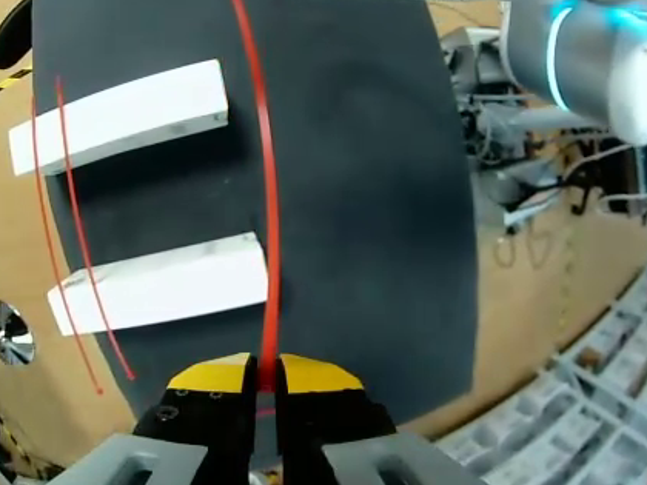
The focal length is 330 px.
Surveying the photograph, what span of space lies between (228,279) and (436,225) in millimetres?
365

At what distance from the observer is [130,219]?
0.404 metres

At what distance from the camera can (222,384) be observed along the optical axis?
0.263 ft

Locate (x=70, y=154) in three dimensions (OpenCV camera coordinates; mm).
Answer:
(-279, -95, 273)

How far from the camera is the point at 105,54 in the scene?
34.1cm

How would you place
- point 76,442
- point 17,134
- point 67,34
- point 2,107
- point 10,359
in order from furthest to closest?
point 76,442, point 10,359, point 2,107, point 67,34, point 17,134

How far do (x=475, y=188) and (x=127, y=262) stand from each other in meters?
1.293

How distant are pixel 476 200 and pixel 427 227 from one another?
949 millimetres

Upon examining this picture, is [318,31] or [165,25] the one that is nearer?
[165,25]

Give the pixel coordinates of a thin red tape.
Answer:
(270,174)

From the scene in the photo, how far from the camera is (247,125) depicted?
1.400 ft

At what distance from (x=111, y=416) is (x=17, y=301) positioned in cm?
73.7

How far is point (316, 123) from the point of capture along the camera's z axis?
454 mm

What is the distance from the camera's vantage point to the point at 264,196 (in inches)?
17.85

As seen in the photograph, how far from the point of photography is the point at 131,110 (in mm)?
284

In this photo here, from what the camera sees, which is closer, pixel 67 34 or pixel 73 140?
pixel 73 140

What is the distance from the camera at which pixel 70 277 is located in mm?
345

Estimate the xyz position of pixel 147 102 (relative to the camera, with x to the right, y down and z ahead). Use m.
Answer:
(-0.184, -0.149, 0.288)
